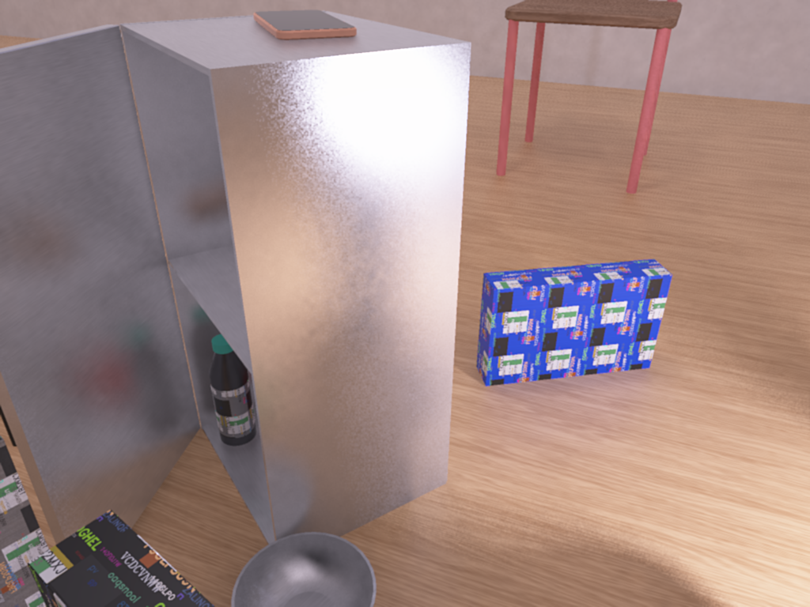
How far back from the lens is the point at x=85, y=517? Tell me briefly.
27.8 inches, roughly.

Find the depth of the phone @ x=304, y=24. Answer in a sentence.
It's about 24.6 inches away.

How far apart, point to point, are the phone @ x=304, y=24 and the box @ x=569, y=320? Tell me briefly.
Around 23.9 inches, point to point.

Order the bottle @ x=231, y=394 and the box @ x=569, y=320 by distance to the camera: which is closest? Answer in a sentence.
The bottle is closest.

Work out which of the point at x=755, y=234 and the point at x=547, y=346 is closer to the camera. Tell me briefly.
Closer: the point at x=547, y=346

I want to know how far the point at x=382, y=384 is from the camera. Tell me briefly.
Somewhere near 28.3 inches.

